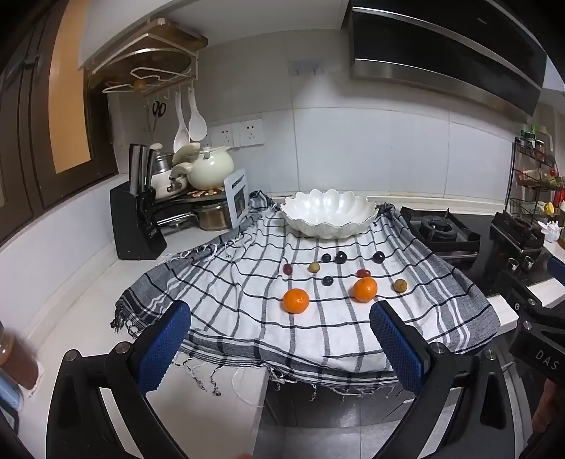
**Okay, the surface at (234, 199) versus the surface at (271, 375): which one's closer to the camera?**
Pretty sure it's the surface at (271, 375).

**Okay, the surface at (231, 79) versus the surface at (312, 374): which one's closer to the camera?**
Pretty sure it's the surface at (312, 374).

**Okay, the surface at (315, 209) versus the surface at (150, 269): which one's closer to the camera?**
Pretty sure it's the surface at (150, 269).

**Depth to the surface at (269, 201), please. Measure in cm.**
Close to 76.2 centimeters.

